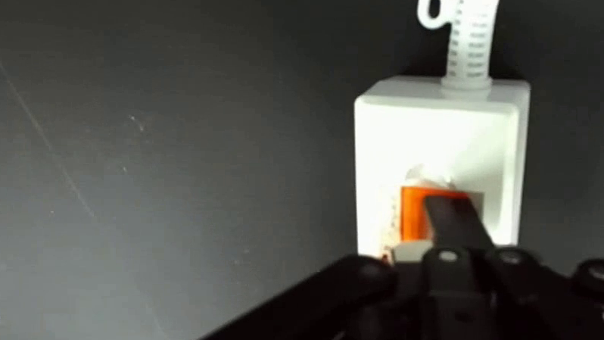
camera depth of the switch at pixel (412, 215)	16.9 cm.
closest to lens, the surface at (365, 97) or the surface at (208, 95)	The surface at (365, 97).
sensor-to-surface at (534, 272) distance	11.9 cm.
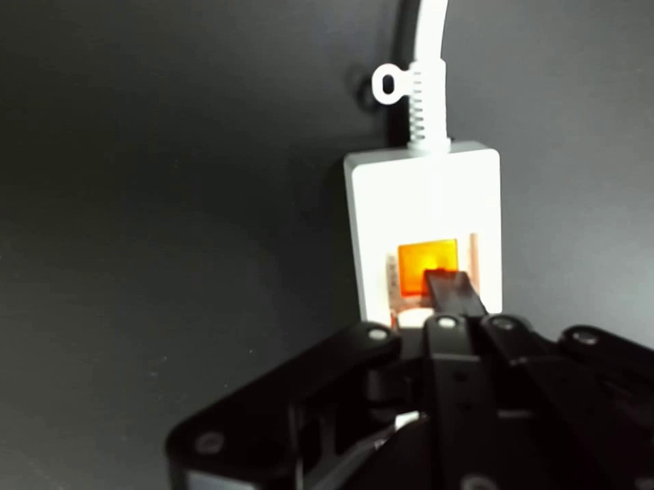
camera depth of the surface at (130, 318)	20.9 cm.
closest to lens, the ribbed collar at pixel (433, 103) or the surface at (255, 392)	The surface at (255, 392).
sensor-to-surface at (422, 232) distance	16.6 cm.
